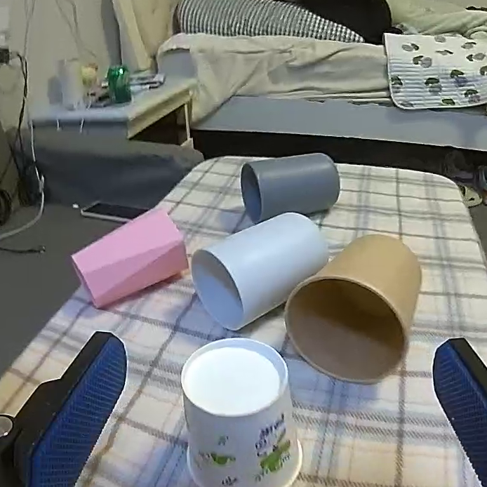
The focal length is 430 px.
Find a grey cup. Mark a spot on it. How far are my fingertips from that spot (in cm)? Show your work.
Where the fingertips would meet: pixel (284, 339), depth ≈ 12.9 cm
Grey cup: pixel (302, 184), depth ≈ 48.0 cm
Ahead = object depth − fingertip depth = 48.0 − 12.9 = 35.1 cm
Right of the fingertips ≈ 2.3 cm
Down from the fingertips ≈ -7.7 cm
Total distance = √(ahead² + right² + down²) = √(35.1² + 2.3² + (-7.7)²) = 36.0 cm
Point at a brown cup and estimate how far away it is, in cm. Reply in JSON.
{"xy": [349, 320], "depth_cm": 34.4}
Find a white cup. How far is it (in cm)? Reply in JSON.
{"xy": [244, 450], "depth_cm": 19.1}
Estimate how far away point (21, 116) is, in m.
1.066
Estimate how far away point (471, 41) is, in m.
1.451
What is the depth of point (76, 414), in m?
0.079
